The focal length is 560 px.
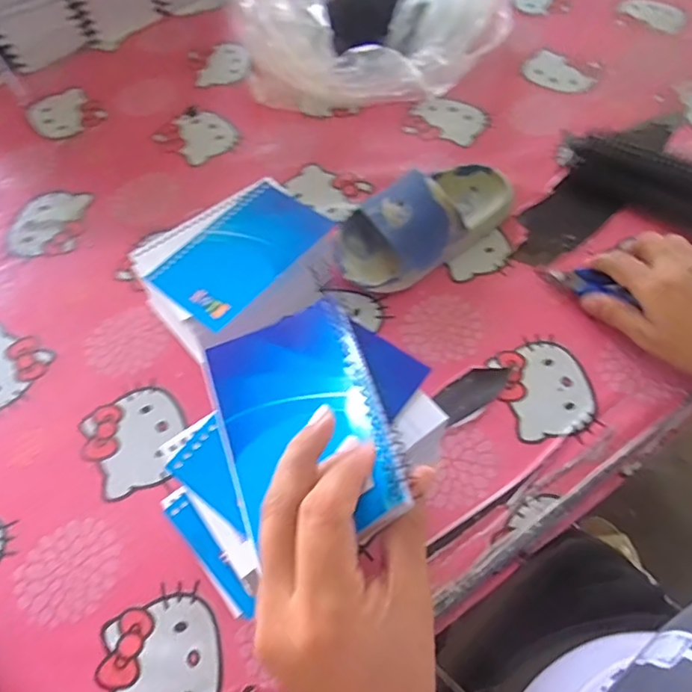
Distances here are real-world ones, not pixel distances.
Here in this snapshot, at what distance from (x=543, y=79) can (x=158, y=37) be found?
46.1 centimetres

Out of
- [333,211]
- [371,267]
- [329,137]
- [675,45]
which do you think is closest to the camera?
[371,267]

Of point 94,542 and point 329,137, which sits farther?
point 329,137

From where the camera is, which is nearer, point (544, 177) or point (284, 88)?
point (544, 177)

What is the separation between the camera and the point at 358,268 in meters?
0.47

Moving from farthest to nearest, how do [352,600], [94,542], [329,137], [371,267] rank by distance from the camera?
[329,137]
[371,267]
[94,542]
[352,600]

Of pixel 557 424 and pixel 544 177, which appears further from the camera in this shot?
pixel 544 177

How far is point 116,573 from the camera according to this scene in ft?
1.20

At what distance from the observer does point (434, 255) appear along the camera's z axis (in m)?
0.45

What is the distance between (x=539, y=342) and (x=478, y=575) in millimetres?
186

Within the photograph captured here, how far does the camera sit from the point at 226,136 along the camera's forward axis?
576 mm

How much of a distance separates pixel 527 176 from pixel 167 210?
1.130 ft

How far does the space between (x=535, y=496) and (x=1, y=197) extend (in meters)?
0.55

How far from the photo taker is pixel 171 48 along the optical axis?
668 millimetres

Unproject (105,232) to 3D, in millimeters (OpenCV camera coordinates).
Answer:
(-223, -105, 517)

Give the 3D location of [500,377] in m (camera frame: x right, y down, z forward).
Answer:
(0.119, 0.024, 0.429)

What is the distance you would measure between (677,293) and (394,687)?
0.32 metres

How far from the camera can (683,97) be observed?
1.902 ft

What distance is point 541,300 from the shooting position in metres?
0.46

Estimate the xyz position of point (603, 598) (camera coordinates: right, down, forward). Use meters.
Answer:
(0.212, 0.208, 0.457)

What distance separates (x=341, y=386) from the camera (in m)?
0.28

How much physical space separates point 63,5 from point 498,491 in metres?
0.68

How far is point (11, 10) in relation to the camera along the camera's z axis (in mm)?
602
